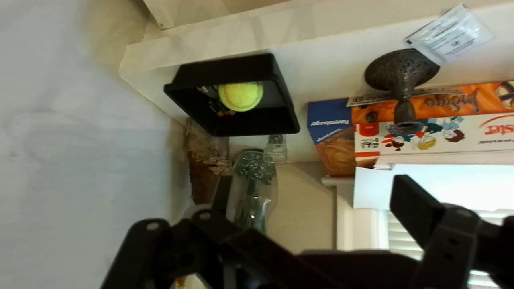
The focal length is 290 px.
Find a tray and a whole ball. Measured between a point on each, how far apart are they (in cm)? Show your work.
Tray: pixel (228, 70), depth: about 37.8 cm
Whole ball: pixel (240, 96), depth: about 39.8 cm
Difference in the image plane: about 3.3 cm
Depth difference = 39.8 - 37.8 = 2.0 cm
Straight-line distance = sqrt(difference in the image plane^2 + depth difference^2) = sqrt(3.3^2 + 2.0^2) = 3.9 cm
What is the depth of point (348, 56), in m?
0.368
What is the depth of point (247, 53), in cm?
38.1
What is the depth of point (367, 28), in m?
0.324
